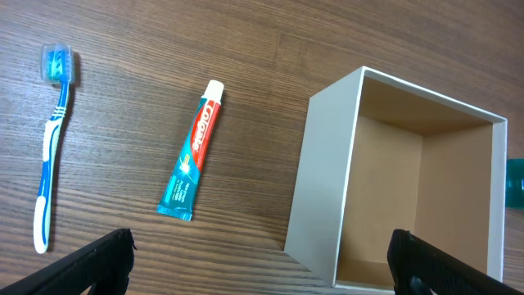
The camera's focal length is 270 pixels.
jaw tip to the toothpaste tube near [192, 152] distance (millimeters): 183
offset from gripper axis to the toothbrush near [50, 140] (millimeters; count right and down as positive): (-189, 25)
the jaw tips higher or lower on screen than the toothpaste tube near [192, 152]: lower
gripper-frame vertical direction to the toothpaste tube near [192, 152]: down
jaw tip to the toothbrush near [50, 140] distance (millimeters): 238
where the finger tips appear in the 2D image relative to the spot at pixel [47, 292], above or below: above
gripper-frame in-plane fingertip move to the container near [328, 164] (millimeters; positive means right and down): (61, 48)
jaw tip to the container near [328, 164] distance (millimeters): 162
